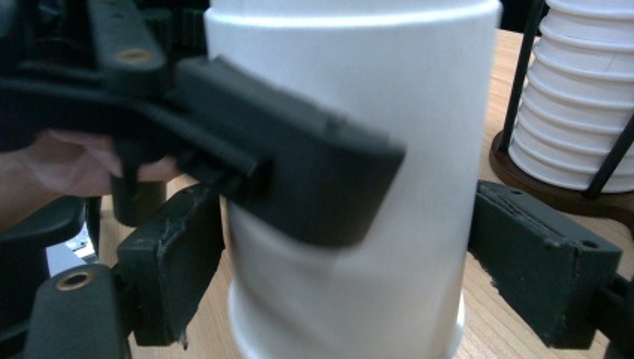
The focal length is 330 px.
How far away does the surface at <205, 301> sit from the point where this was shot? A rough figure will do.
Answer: ~8 inches.
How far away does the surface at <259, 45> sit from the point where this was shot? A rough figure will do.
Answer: ~2 inches.
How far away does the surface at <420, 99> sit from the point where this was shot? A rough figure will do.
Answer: ~2 inches.
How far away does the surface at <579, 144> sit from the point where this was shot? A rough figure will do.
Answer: ~8 inches.
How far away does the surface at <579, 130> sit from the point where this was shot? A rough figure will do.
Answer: ~8 inches.
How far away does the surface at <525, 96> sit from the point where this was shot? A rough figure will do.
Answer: ~9 inches.
